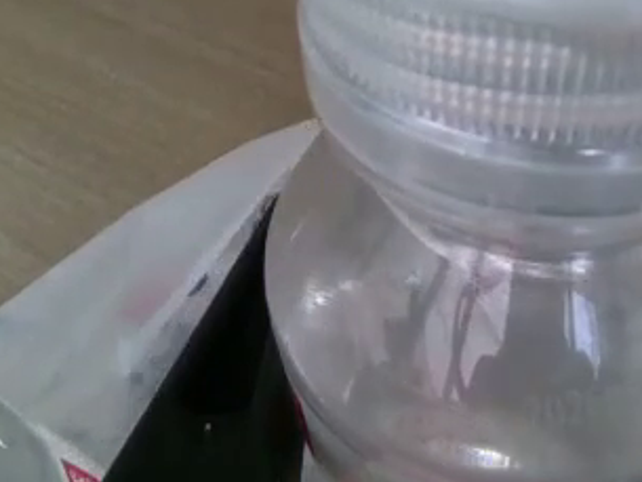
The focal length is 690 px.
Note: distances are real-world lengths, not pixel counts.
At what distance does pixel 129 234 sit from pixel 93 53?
0.14 metres

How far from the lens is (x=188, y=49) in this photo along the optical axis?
0.34 m

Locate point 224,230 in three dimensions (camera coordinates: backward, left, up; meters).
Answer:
(-0.236, 0.031, 0.004)

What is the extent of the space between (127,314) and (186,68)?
15.3cm

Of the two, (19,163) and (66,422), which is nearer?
(66,422)

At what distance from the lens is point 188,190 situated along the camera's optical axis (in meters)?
0.24

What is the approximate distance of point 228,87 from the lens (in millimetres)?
329

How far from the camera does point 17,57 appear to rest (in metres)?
0.35

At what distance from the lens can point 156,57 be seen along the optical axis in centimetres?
34.1

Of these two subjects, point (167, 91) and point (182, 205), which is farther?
point (167, 91)

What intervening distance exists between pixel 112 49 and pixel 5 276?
12.2 centimetres

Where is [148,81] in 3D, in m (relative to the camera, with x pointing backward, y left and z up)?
(-0.334, 0.079, 0.075)

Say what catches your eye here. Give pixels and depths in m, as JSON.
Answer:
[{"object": "bag", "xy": [110, 344], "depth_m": 0.220}]

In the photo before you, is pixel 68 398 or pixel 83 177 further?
pixel 83 177

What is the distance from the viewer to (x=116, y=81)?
33.5 cm

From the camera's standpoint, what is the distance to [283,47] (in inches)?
13.35

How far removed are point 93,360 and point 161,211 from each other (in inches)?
2.12

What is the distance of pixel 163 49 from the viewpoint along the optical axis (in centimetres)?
34.3
